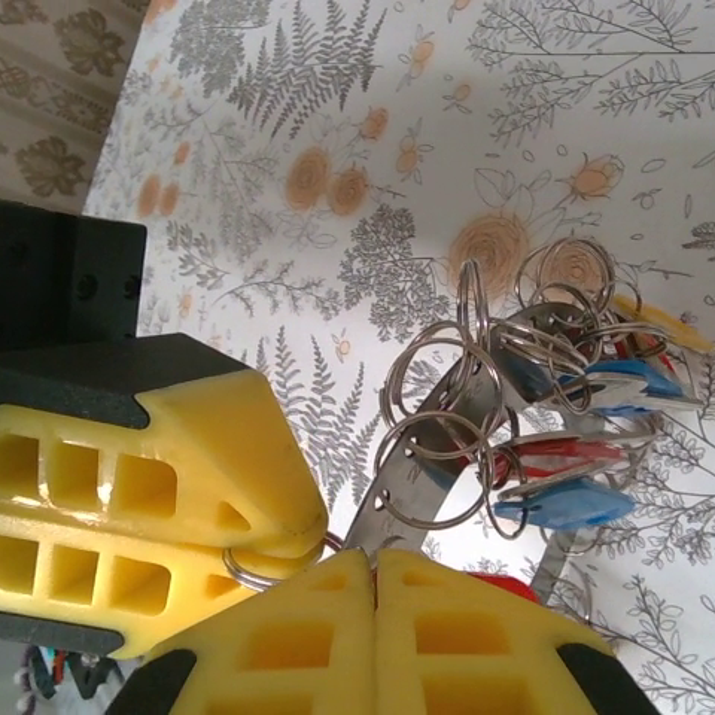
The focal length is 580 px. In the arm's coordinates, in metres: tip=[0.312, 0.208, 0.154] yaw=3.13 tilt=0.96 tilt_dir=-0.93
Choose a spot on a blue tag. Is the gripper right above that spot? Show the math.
Blue tag: pixel (574, 505)
Where the gripper would land: (649, 541)
Offset right in the image ≈ 0.001 m
Offset up in the image ≈ 0.012 m
Image right, in the arm's axes = (cos(yaw), sin(yaw)) = (cos(3.13), sin(3.13)) = (-1.000, 0.012)
Image up, in the arm's axes = (-sin(yaw), cos(yaw)) = (-0.012, -1.000)
Move = offset right × image right + offset up × image up = 0.001 × (-1.000, 0.012) + 0.012 × (-0.012, -1.000) = (-0.001, -0.012) m
Goal = tip + move = (0.312, 0.208) + (-0.001, -0.012) = (0.311, 0.196) m
Length of the move = √((-0.001)² + (-0.012)²) = 0.012 m
Lined up (within 0.02 m)? 0.012 < 0.02, so yes
